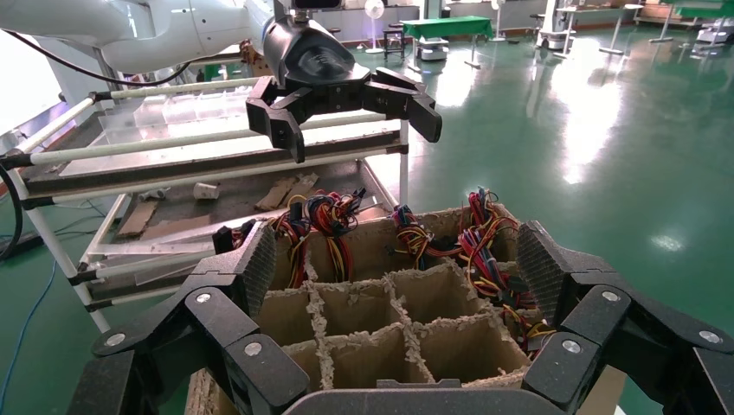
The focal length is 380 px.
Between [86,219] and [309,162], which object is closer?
[309,162]

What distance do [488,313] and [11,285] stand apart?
2.18 metres

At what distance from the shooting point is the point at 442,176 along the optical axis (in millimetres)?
2552

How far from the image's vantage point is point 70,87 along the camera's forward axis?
1.95 m

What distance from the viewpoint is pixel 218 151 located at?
3.548ft

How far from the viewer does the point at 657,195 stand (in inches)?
88.80

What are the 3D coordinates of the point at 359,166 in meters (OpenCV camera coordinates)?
(-0.049, -0.219, 1.826)

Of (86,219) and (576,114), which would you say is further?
(576,114)

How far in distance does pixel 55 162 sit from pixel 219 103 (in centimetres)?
55.3

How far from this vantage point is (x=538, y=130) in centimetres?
311.9

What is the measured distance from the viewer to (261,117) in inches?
13.06

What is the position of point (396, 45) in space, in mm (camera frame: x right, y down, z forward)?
(414, -2558, 5783)

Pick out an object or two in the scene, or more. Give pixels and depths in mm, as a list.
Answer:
- shelf rack (173, 165): 1021 mm

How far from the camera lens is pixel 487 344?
41.1 centimetres

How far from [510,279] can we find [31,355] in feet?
5.71

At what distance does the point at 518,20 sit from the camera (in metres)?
6.22

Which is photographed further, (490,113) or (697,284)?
(490,113)

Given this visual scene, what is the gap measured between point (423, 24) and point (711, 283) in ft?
13.51
